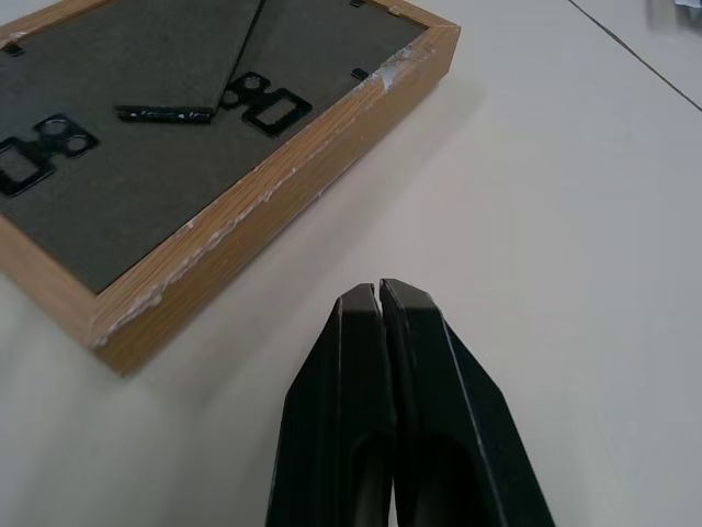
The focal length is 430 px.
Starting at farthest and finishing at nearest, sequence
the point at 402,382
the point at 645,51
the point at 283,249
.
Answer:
1. the point at 645,51
2. the point at 283,249
3. the point at 402,382

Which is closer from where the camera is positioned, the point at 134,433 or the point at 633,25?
the point at 134,433

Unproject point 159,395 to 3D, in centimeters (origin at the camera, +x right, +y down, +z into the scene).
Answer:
(-4.8, 3.4, 11.1)

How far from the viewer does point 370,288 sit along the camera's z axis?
100mm

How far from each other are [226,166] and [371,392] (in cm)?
8.3

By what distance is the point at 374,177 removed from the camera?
15.9 centimetres

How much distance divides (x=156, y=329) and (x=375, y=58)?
11.6cm

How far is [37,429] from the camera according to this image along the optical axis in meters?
0.10

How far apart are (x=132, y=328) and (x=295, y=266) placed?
5.2cm

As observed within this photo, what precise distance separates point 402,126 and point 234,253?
9.3 cm

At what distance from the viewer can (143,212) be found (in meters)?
0.11

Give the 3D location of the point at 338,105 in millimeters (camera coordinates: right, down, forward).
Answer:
(-2, -50, 138)

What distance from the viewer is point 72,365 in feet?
0.38

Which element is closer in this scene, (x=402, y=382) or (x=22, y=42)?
(x=402, y=382)

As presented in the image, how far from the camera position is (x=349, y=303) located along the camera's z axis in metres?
0.08

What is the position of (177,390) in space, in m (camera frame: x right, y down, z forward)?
(-0.044, 0.033, 0.111)

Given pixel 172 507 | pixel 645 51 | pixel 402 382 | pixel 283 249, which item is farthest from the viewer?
pixel 645 51

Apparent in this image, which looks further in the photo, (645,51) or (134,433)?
(645,51)

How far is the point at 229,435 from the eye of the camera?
10.6cm

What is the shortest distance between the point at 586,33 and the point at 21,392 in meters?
0.28

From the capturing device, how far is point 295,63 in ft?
0.49

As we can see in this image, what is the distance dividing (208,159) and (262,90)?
0.113 feet

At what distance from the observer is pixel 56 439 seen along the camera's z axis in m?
0.10
